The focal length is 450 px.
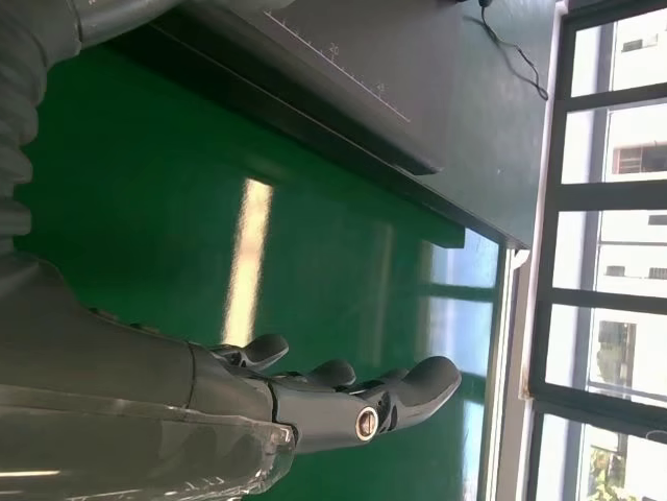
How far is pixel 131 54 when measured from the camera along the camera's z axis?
27.0cm

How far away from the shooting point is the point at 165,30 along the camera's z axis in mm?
230

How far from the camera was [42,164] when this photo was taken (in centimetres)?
24.1

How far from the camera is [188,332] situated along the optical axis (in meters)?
0.311
